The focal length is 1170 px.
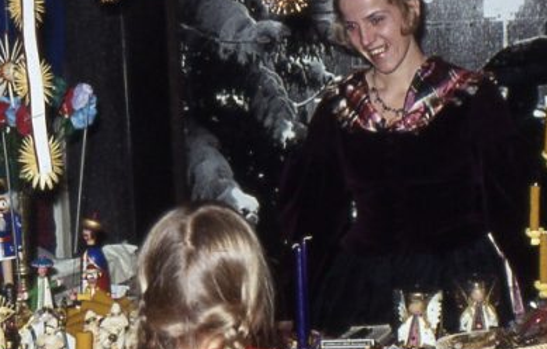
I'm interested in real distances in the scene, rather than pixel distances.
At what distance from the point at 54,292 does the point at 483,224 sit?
3.94ft

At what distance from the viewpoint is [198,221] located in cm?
185

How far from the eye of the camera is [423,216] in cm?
323

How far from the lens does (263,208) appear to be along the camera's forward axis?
4.76 meters

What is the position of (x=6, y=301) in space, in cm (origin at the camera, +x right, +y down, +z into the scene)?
(-68, 32, 297)

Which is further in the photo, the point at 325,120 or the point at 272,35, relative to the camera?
the point at 272,35

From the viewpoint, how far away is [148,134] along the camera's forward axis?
15.5 ft

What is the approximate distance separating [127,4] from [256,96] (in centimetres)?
63

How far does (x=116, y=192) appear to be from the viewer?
184 inches

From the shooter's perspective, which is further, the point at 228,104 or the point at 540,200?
the point at 228,104

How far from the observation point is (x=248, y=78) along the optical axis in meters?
4.70

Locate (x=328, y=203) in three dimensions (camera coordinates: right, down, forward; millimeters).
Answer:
(160, 84, 3423)

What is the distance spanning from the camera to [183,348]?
1.85 m

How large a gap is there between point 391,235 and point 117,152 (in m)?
1.70

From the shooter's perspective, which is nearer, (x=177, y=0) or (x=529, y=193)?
(x=529, y=193)

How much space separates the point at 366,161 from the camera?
3283 mm

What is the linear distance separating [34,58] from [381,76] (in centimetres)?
102

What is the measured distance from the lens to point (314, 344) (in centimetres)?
269

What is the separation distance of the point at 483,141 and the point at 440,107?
0.48 ft

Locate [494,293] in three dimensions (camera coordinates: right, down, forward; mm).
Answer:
(536, 288, 2861)

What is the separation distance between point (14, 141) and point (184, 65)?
1.63 m
